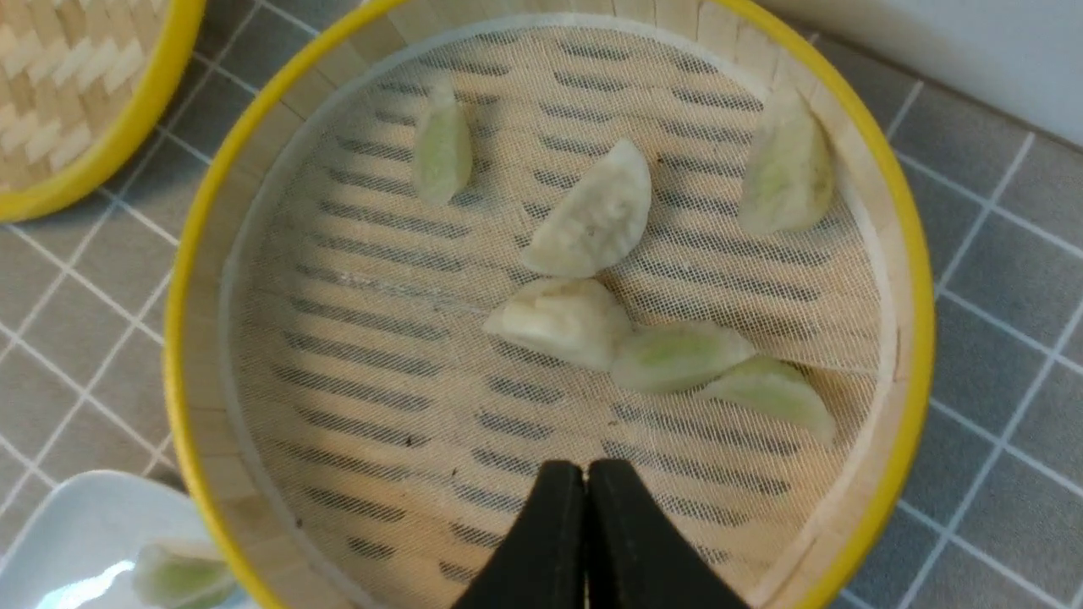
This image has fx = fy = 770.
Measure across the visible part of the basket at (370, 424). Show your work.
True size ≈ 25.8 cm
Edge pixels: (168, 304), (931, 304)
Size in the image = 931 - 168 = 763 px
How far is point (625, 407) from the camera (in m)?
0.281
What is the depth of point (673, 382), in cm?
27.2
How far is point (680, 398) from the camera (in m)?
0.274
